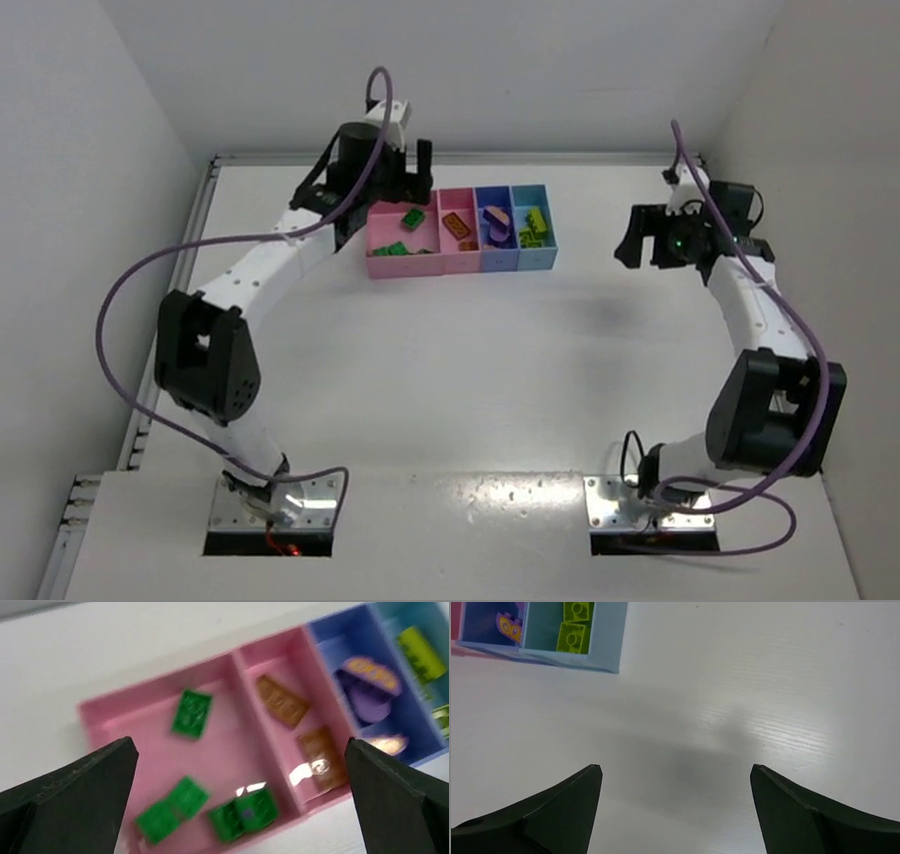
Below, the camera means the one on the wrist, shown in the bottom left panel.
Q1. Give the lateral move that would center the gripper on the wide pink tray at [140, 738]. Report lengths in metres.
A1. 0.111 to the left

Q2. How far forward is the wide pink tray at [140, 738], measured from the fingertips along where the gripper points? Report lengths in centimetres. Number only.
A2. 13.2

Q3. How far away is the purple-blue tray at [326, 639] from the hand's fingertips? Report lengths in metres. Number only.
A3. 0.303

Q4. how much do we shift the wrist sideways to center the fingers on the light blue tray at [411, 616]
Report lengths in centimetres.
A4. 19.0 to the right

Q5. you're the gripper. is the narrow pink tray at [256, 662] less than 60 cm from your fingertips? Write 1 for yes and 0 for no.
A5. 1

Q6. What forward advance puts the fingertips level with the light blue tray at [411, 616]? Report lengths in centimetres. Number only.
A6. 26.4

